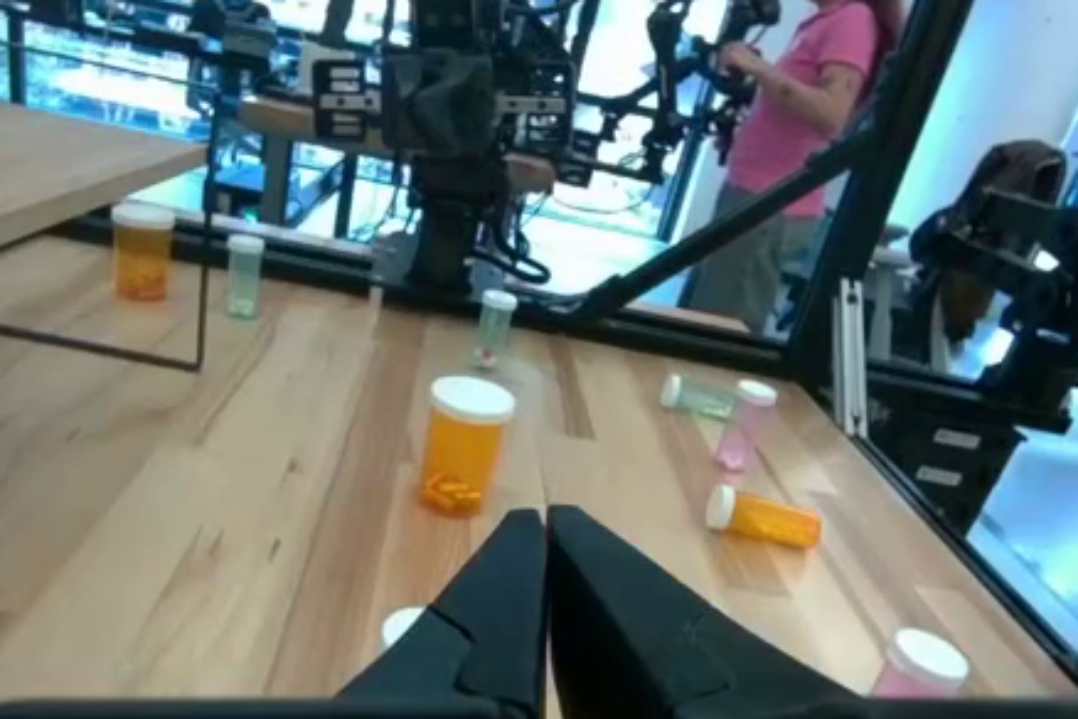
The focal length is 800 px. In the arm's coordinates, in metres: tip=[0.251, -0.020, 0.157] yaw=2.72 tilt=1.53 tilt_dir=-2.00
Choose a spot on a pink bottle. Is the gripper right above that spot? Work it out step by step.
Pink bottle: at (929, 666)
Where the gripper would land: below the image
Error right in the image ≈ 0.189 m
Error up in the image ≈ 0.142 m
Image right, in the arm's axes = (cos(yaw), sin(yaw)) = (cos(2.72), sin(2.72)) = (-0.912, 0.409)
Image up, in the arm's axes = (-sin(yaw), cos(yaw)) = (-0.409, -0.912)
Move = error right × image right + error up × image up = 0.189 × (-0.912, 0.409) + 0.142 × (-0.409, -0.912) = (-0.230, -0.052) m
Goal = tip + move = (0.251, -0.020) + (-0.230, -0.052) = (0.021, -0.072) m
Distance to move = √((-0.230)² + (-0.052)²) = 0.236 m
Lined up (within 0.02 m)? 0.236 ≥ 0.02, so no
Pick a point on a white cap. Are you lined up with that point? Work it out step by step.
White cap: at (473, 400)
Where the gripper would land: below the image
Error right in the image ≈ 0.013 m
Error up in the image ≈ 0.293 m
Image right, in the arm's axes = (cos(yaw), sin(yaw)) = (cos(2.72), sin(2.72)) = (-0.912, 0.409)
Image up, in the arm's axes = (-sin(yaw), cos(yaw)) = (-0.409, -0.912)
Move = error right × image right + error up × image up = 0.013 × (-0.912, 0.409) + 0.293 × (-0.409, -0.912) = (-0.132, -0.262) m
Goal = tip + move = (0.251, -0.020) + (-0.132, -0.262) = (0.119, -0.282) m
Distance to move = √((-0.132)² + (-0.262)²) = 0.293 m
Lined up (within 0.02 m)? 0.293 ≥ 0.02, so no
